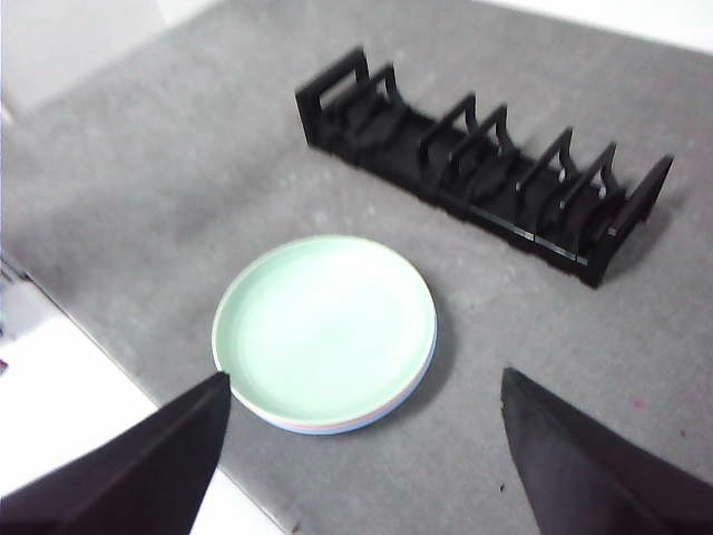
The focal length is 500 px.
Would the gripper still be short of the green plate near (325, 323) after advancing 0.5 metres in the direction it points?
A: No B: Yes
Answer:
A
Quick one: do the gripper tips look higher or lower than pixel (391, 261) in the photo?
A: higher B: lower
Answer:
B
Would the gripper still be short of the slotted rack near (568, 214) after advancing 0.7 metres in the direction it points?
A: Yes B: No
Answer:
B
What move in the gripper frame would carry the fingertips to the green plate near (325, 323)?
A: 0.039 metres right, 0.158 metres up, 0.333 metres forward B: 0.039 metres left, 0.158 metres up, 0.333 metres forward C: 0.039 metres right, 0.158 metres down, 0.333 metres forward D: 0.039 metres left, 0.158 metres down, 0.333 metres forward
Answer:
D
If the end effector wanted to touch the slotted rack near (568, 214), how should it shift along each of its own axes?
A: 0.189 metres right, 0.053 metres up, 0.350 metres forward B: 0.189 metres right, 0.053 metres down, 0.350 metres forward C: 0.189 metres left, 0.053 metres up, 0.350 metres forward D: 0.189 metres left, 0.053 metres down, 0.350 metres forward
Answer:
B
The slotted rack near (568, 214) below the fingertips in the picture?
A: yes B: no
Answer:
B
